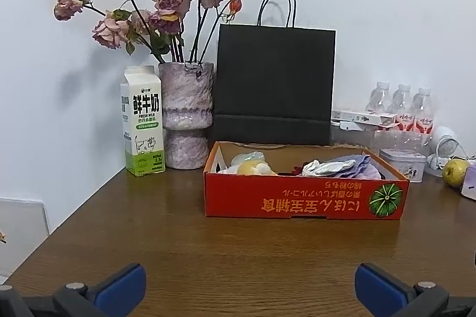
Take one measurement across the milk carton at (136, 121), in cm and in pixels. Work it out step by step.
Physical size: about 8.5 cm
Opposite edges: (122, 122), (162, 120)
Size in the image = sqrt((162 - 122)^2 + (122 - 120)^2) = 40 px
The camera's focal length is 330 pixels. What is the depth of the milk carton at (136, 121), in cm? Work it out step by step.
Depth = focal length * physical size / size in the image = 330 * 8.5 / 40 = 70.1 cm
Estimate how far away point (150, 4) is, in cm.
71.3
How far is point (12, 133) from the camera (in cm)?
81.8
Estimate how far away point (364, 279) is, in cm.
12.8
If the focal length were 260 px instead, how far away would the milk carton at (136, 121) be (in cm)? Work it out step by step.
Depth = focal length * physical size / size in the image = 260 * 8.5 / 40 = 55.2 cm
